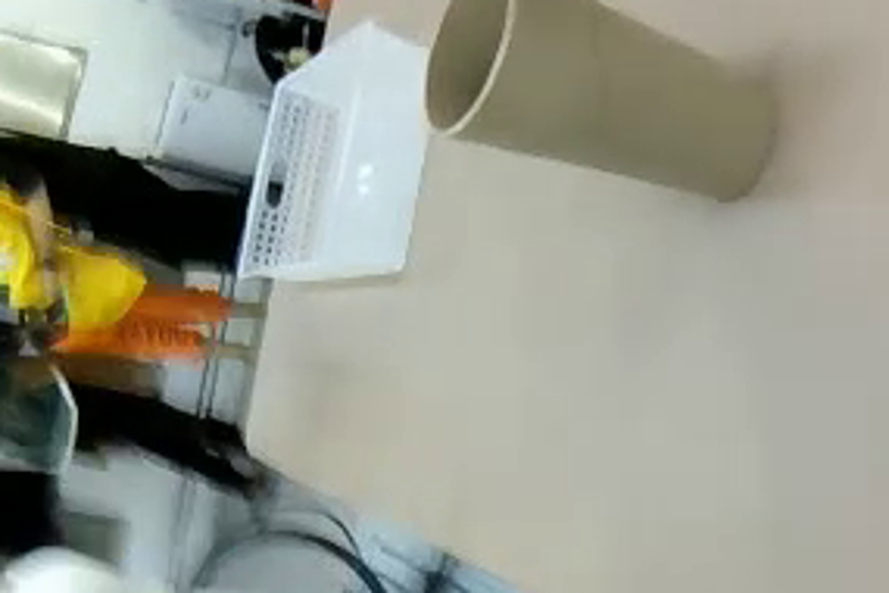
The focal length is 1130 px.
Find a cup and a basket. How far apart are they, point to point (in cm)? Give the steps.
Cup: pixel (591, 101), depth ≈ 48.3 cm
Basket: pixel (338, 160), depth ≈ 111.3 cm
Offset across the image ≈ 21.2 cm
Depth offset = 111.3 - 48.3 = 63.0 cm
Distance = √(offset across the image² + depth offset²) = √(21.2² + 63.0²) = 66.5 cm
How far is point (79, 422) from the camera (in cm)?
363.2
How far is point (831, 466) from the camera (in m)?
0.457
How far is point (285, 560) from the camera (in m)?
1.203
